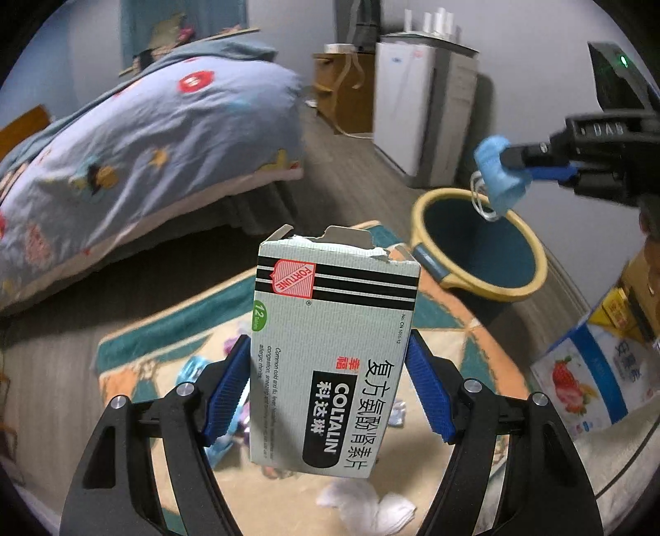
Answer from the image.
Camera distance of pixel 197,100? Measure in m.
roughly 0.331 metres
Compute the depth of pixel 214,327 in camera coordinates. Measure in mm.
roughly 299 millimetres
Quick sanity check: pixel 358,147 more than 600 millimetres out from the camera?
yes
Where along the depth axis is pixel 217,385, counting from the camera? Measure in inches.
roughly 3.0 inches
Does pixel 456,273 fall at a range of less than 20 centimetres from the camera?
no
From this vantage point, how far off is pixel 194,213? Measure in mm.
roughly 491 millimetres
